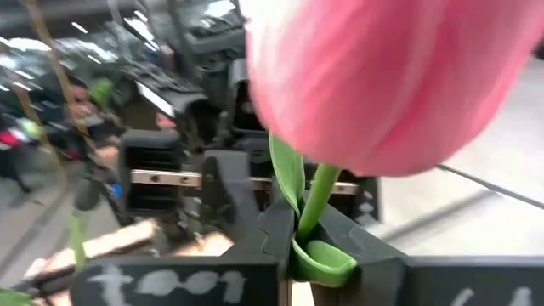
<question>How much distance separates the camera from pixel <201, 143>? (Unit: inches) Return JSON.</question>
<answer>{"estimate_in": 13}</answer>
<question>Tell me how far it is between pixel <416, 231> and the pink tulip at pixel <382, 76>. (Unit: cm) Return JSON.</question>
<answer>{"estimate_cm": 204}</answer>
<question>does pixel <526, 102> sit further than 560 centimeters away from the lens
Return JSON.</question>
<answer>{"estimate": false}</answer>
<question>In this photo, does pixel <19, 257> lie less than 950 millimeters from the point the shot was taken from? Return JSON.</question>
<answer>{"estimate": false}</answer>
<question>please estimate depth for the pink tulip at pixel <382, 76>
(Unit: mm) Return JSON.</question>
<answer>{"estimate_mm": 55}</answer>
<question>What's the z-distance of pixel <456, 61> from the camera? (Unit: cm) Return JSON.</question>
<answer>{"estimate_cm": 5}</answer>
